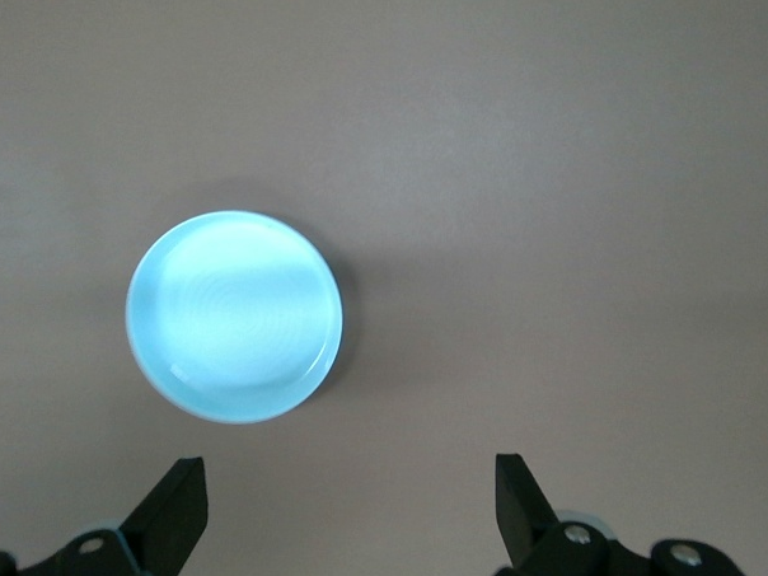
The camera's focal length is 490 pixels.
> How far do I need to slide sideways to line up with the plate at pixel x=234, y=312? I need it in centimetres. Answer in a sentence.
I need to move sideways to line up with the plate at pixel x=234, y=312, and the move is 11.9 centimetres left.
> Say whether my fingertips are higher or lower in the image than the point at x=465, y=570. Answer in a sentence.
In the image, the fingertips appear higher than the point at x=465, y=570.
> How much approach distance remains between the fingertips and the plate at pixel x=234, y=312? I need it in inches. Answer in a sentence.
Along where the gripper points, the separation between its tips and the plate at pixel x=234, y=312 is 10.9 inches.
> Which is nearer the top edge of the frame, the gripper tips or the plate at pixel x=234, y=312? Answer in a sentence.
The plate at pixel x=234, y=312 is nearer the top of the frame than the gripper tips.
